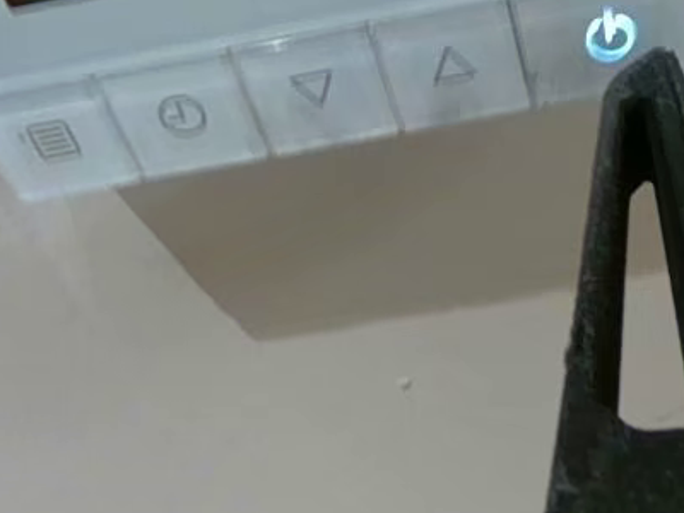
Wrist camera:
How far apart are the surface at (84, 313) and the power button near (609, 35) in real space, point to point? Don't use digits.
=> nine centimetres
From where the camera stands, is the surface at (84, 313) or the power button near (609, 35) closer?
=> the power button near (609, 35)
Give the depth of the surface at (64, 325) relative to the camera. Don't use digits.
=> seventeen centimetres
